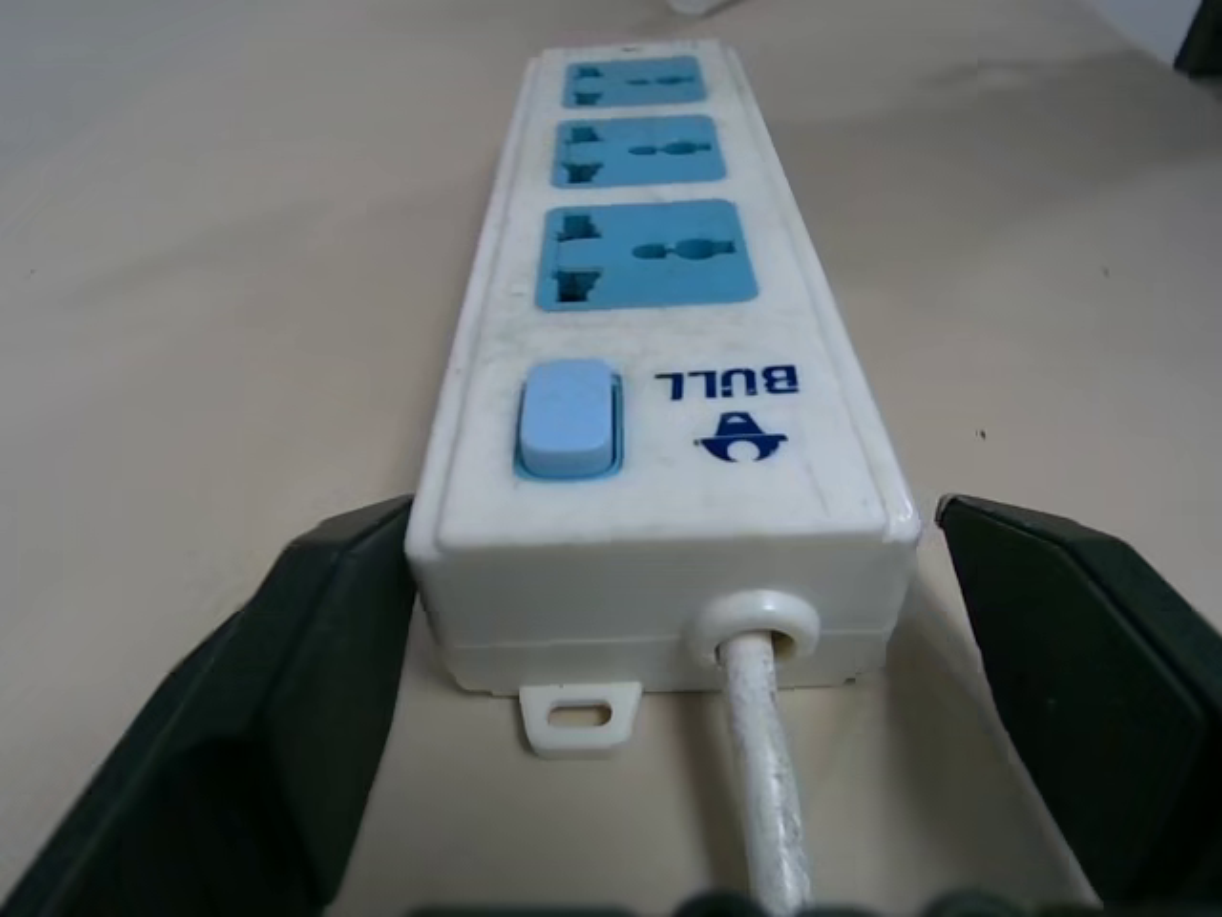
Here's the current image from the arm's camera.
Give your best guess for how wide the power strip is. A rough figure will do.
0.06 metres
Quick check: the blue switch wider than 0.028 metres? True or false?
false
